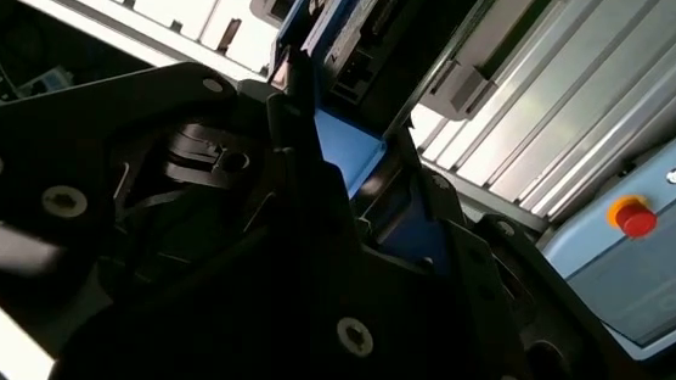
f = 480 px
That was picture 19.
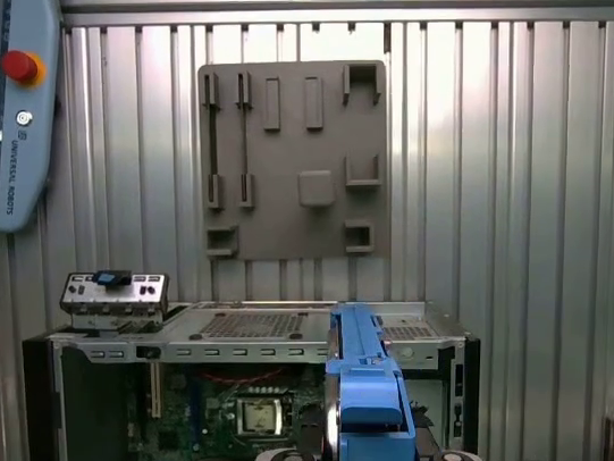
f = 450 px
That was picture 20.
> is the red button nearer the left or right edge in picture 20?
Left
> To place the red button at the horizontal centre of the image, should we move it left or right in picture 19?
Left
